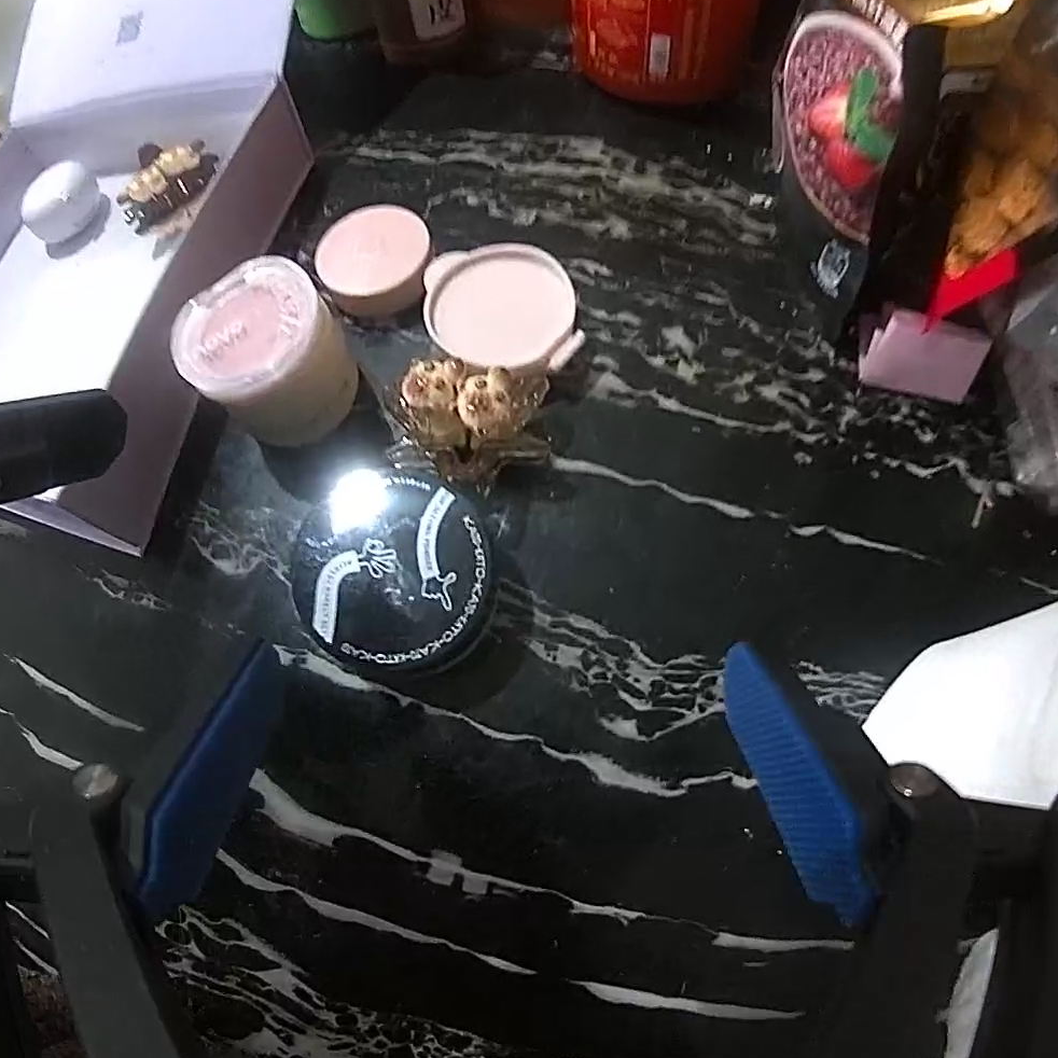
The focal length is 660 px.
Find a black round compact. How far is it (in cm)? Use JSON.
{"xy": [397, 575], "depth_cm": 20.3}
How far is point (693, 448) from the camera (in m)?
0.244
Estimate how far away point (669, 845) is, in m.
0.192
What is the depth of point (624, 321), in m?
0.268
